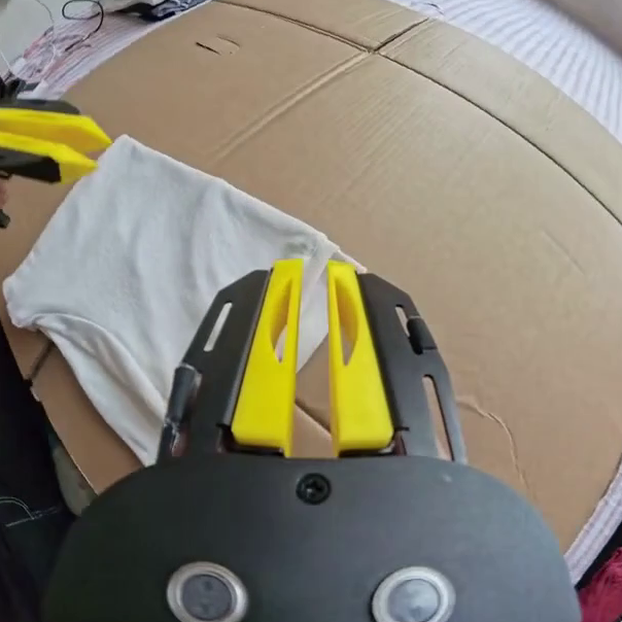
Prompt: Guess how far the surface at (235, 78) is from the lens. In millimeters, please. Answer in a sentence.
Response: The range from the camera to the surface at (235, 78) is 434 millimeters.

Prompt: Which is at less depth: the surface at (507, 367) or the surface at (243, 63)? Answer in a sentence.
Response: Of the surface at (507, 367) and the surface at (243, 63), nearest the camera position is the surface at (507, 367).

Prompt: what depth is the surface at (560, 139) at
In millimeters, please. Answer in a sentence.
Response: From the lens, the surface at (560, 139) is about 388 millimeters away.

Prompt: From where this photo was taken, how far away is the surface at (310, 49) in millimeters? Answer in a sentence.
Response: The surface at (310, 49) lies at roughly 449 millimeters from the camera.

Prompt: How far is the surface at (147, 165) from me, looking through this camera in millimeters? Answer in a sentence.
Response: The distance between the lens and the surface at (147, 165) is 361 millimeters.

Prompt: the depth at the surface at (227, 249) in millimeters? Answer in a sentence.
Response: The z-distance from the camera to the surface at (227, 249) is 331 millimeters.

